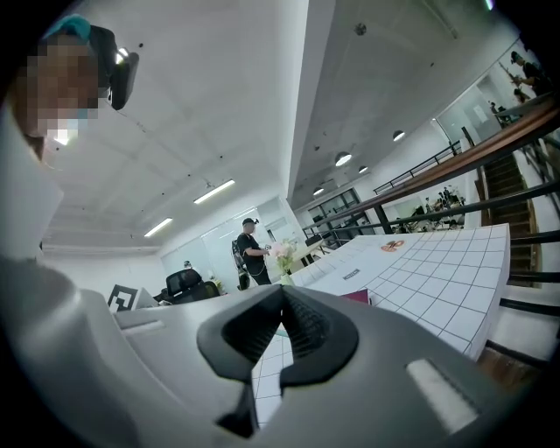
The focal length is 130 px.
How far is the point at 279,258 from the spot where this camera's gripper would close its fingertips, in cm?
53.0

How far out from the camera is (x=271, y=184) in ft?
13.881

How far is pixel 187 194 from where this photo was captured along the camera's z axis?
3849mm

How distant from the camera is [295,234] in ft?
13.876

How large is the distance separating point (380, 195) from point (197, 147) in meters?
3.564

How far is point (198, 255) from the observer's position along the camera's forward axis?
4.051 m

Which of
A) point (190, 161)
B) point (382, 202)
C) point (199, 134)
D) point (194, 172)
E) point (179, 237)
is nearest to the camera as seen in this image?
point (382, 202)

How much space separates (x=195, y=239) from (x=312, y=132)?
4975mm

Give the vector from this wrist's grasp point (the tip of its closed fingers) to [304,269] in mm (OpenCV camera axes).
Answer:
(169, 307, 841)

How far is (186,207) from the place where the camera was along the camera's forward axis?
4094mm

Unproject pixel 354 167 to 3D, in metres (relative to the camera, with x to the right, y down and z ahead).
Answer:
(3.469, -2.601, 5.617)

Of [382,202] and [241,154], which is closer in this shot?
[382,202]

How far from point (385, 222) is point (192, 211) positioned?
201.58 inches

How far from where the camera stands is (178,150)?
231.5cm

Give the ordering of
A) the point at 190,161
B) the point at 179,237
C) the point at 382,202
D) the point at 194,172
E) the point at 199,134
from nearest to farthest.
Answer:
1. the point at 382,202
2. the point at 199,134
3. the point at 190,161
4. the point at 194,172
5. the point at 179,237

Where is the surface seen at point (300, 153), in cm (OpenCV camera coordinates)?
(30.3, -113.5, 204.4)

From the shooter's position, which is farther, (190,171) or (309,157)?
(309,157)

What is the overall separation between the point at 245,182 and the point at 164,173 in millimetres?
2410

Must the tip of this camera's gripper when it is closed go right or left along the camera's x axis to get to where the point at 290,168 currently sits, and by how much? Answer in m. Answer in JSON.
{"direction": "right", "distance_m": 0.173}

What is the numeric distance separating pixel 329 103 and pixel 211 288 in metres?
3.984

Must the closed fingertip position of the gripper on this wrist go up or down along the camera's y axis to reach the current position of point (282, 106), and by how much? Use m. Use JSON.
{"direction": "up", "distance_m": 1.533}

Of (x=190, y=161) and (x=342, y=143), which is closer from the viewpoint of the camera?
(x=190, y=161)

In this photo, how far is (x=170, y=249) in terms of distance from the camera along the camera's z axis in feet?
13.159

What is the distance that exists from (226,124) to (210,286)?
10.080ft

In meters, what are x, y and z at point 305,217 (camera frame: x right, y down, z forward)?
(1.133, -0.211, 6.304)

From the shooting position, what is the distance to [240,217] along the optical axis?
4.212 metres

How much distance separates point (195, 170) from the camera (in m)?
3.153
